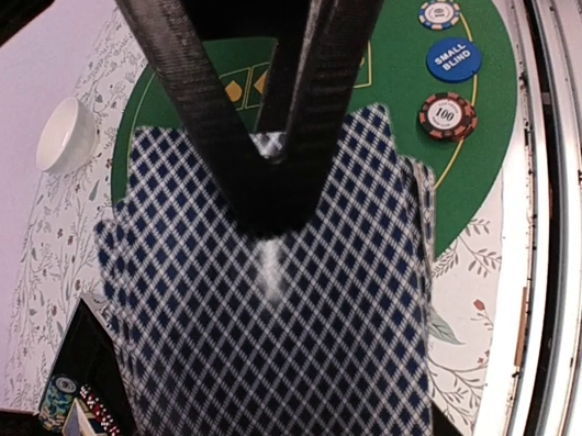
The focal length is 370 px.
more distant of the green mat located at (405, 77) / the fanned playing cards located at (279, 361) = green mat
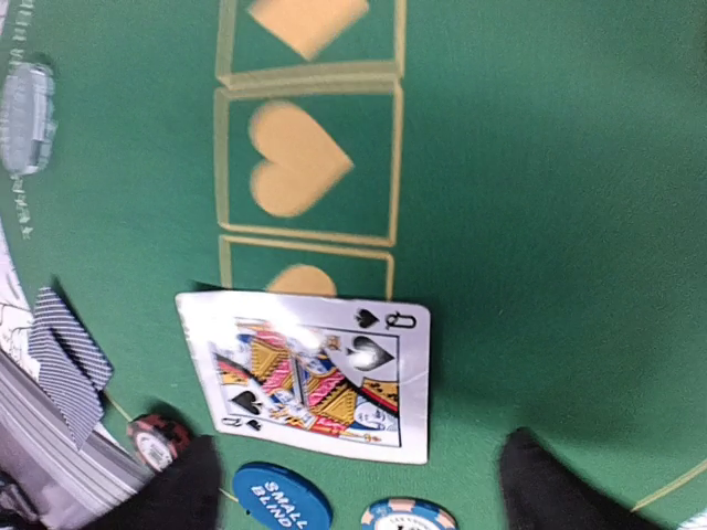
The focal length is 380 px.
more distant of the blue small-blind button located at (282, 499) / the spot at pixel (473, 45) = blue small-blind button located at (282, 499)
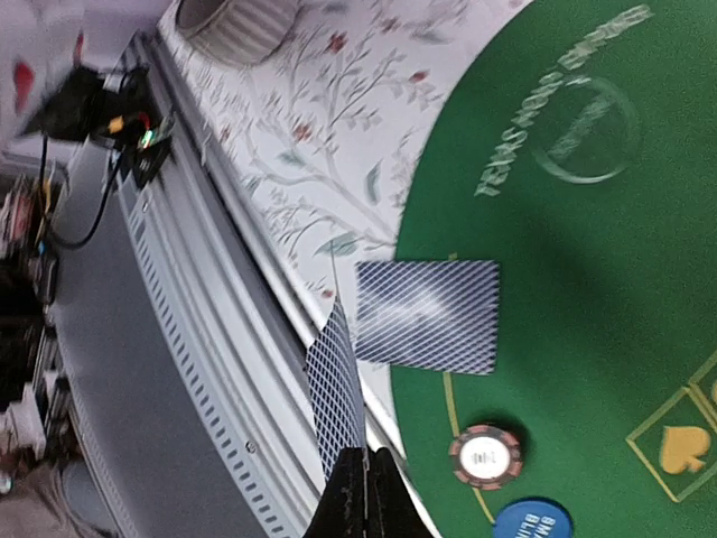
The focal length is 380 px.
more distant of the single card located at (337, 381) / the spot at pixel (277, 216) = spot at pixel (277, 216)
